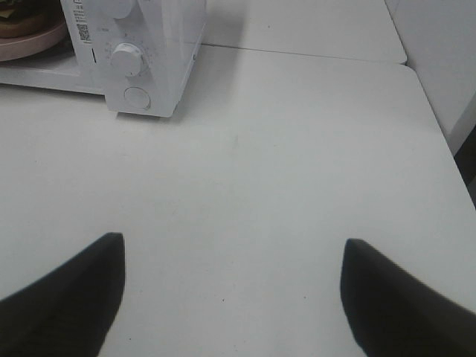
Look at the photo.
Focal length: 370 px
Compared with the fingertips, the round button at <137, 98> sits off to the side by 12.8 centimetres left.
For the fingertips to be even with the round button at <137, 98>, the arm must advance 40.9 centimetres.
